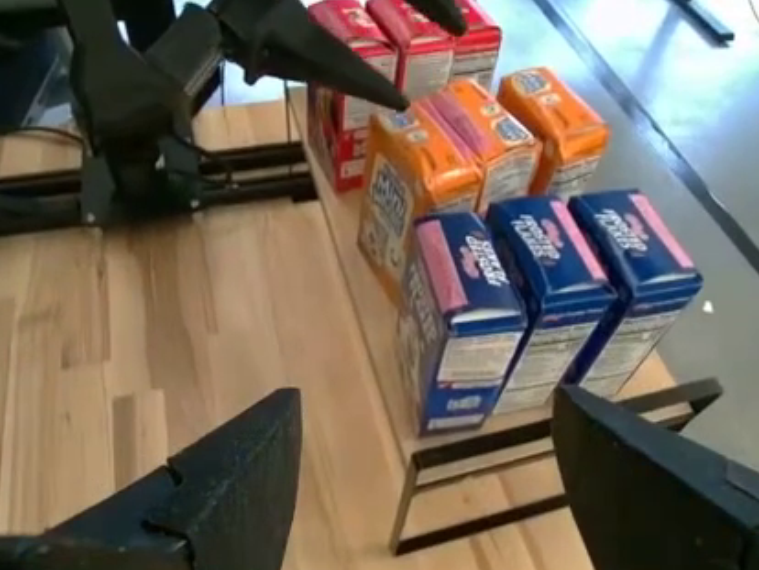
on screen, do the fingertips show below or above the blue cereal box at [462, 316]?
below
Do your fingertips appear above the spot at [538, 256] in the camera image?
no
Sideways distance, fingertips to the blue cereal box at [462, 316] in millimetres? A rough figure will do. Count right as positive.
+27
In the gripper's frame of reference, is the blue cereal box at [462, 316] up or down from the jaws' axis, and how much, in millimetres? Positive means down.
+43
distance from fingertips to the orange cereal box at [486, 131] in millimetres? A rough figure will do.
281
